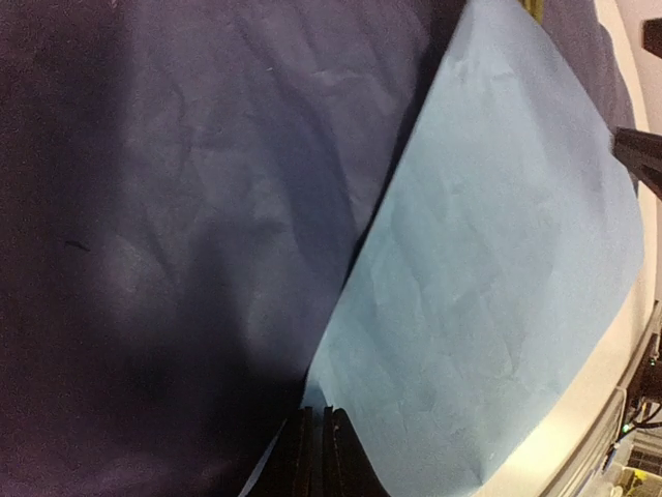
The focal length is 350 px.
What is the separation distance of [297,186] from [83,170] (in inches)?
2.14

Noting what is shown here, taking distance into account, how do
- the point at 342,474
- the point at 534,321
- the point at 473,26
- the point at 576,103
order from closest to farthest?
1. the point at 342,474
2. the point at 473,26
3. the point at 534,321
4. the point at 576,103

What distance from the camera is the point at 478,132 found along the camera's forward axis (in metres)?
0.123

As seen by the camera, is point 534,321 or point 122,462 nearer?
point 122,462

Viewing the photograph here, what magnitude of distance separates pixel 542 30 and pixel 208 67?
7.58 inches

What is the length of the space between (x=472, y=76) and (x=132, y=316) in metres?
0.141

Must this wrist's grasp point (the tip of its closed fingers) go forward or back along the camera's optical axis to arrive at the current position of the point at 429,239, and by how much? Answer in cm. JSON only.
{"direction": "forward", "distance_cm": 1.9}

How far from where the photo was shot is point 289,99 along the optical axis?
9.0 cm

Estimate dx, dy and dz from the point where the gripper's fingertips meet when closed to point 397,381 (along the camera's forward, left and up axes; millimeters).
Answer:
(16, -25, 6)

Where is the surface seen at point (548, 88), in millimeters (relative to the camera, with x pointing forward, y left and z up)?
(156, -127, 86)

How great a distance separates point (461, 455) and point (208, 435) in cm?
12.1

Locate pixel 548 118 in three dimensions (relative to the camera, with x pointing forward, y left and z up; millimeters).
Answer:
(155, -122, 67)

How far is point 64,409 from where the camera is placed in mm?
64

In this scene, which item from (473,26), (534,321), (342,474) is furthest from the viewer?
(534,321)

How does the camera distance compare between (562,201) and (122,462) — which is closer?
(122,462)

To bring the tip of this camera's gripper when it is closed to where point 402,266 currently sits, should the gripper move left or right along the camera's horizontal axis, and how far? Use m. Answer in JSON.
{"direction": "right", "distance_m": 0.025}

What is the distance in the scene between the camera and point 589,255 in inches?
7.61

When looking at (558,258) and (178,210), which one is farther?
(558,258)

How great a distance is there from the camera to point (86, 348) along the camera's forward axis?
67 millimetres

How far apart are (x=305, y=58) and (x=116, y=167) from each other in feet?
0.195

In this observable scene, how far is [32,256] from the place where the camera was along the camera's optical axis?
0.060 meters

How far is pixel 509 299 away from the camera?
13.9 cm

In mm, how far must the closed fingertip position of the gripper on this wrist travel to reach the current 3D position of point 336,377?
14

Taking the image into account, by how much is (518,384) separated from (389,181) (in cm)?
13.2

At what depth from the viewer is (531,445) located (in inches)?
7.08

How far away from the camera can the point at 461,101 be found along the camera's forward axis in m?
0.119

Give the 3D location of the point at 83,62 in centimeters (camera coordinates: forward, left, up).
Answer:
(6.3, 5.7, 4.3)
